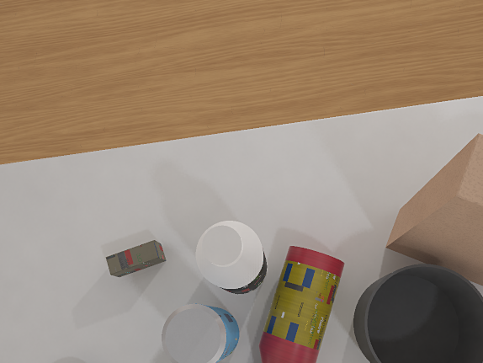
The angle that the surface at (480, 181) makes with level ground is 0°.
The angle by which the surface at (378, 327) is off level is 0°.
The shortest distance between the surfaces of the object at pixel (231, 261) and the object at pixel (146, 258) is 2 inches.
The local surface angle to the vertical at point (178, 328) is 90°.
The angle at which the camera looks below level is 75°.
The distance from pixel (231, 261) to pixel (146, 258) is 7 inches.
